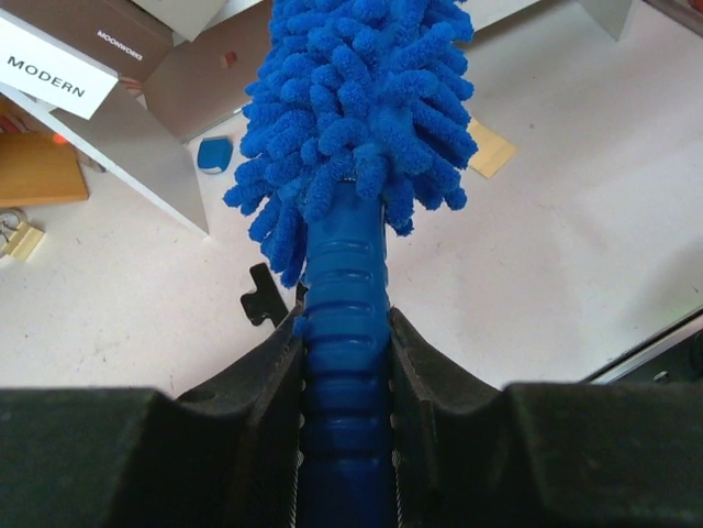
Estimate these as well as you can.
the spot at pixel [133, 230] depth from viewpoint ... 0.603 metres
the spot at pixel [35, 256] depth (from camera) ... 0.636 metres
sensor-to-spot at pixel [120, 138] distance ... 0.447 metres
less depth (the spot at pixel [220, 268] vs the spot at pixel [450, 67]) ... the spot at pixel [450, 67]
farther from viewpoint the spot at pixel [131, 52] vs the spot at pixel [182, 267] ... the spot at pixel [182, 267]
Distance (the spot at pixel [133, 230], the spot at pixel [131, 52]) ... 0.362 metres
